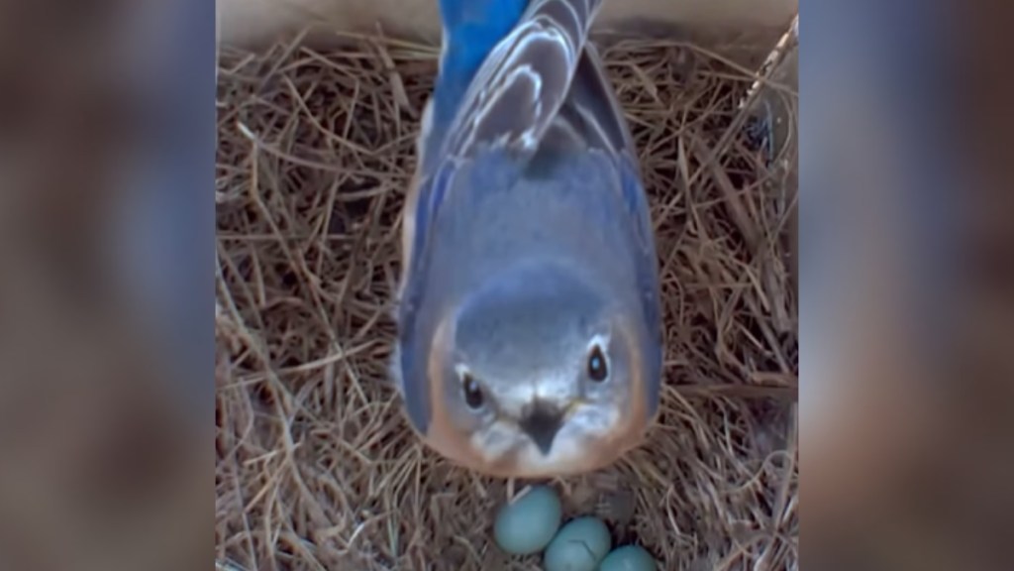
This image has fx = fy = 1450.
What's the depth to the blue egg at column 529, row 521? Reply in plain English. Somewhere near 37.3cm.
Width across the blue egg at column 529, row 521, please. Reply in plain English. 1.4cm
